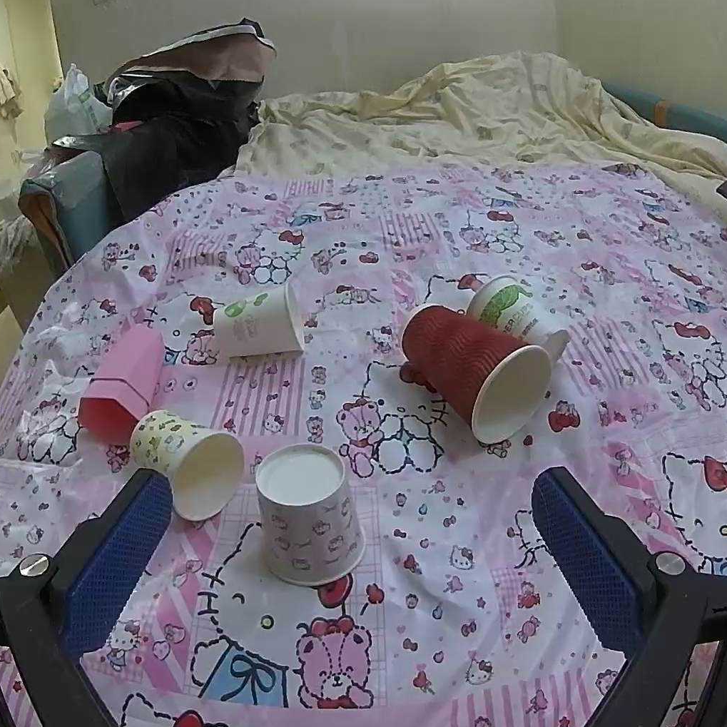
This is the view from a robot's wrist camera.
Spin the picture half a turn in its own plane. Which side of the red cup seen at (489,376) is the white patterned paper cup seen at (311,527) on then, right or left?
right

If the photo is revealed on screen with an upward wipe, which of the white patterned paper cup seen at (311,527) or the red cup seen at (489,376) shows up first?
the white patterned paper cup

In this frame rotated by 180 degrees, is the white patterned paper cup seen at (311,527) to the left or right of the red cup seen at (489,376)?
right

Sorting by position in the frame with the lowest in the image listed first, which of the white patterned paper cup seen at (311,527) or the red cup seen at (489,376) comes first?
the white patterned paper cup

